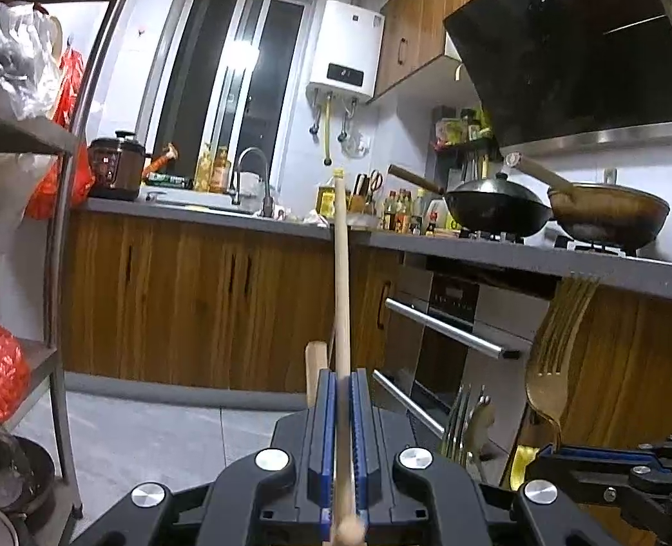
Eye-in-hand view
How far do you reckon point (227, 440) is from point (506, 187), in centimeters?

Approx. 125.2 cm

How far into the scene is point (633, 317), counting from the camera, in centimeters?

Approx. 42.6 cm

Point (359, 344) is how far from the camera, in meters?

Approx. 1.352 m

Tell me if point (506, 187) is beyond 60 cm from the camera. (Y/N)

Y

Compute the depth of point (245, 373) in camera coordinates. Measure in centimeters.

Approx. 153.8 cm

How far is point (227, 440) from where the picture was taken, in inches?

Approx. 51.3 in

